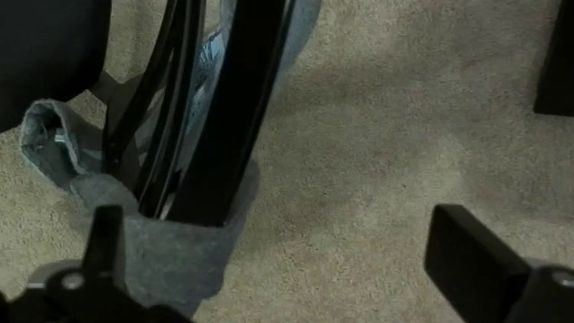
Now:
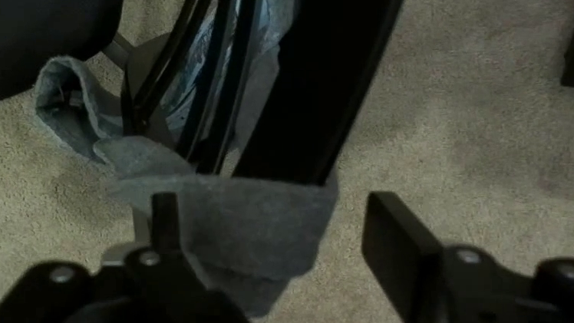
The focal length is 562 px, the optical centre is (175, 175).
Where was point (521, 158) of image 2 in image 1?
[501, 182]
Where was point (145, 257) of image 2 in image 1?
[68, 280]
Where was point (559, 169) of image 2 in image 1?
[538, 192]
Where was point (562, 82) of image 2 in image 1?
[535, 109]
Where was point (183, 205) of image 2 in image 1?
[122, 240]
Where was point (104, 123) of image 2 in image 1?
[85, 158]
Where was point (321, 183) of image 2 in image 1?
[220, 225]
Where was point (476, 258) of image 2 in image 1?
on the gripper
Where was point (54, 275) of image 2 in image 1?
on the gripper
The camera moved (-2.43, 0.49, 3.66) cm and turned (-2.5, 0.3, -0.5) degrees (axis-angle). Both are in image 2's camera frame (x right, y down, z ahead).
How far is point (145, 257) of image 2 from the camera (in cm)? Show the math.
Same point in image 1: (68, 280)
Lens distortion: small
Without the rotation = (68, 280) rotated by (2.5, -0.3, 0.5) degrees = (65, 254)
Shift in x = 65 − 145 = -80 px
Pixels from centre = 65 − 175 = -110 px
Depth = (focal length × move right − pixels from centre × move ahead) ÷ shift = (562 × (-2.43) − (-110) × 3.66) ÷ (-80) = (-1365.66 − (-402.6)) ÷ (-80) = -963.06 ÷ (-80) = 12.0 cm
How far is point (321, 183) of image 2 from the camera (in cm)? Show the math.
Same point in image 1: (220, 225)
Lens distortion: small
Without the rotation = (220, 225) rotated by (2.5, -0.3, 0.5) degrees = (217, 201)
Shift in x = 217 − 321 = -104 px
Pixels from centre = 217 − 175 = 42 px
Depth = (focal length × move right − pixels from centre × move ahead) ÷ shift = (562 × (-2.43) − 42 × 3.66) ÷ (-104) = (-1365.66 − 153.72) ÷ (-104) = -1519.38 ÷ (-104) = 14.6 cm
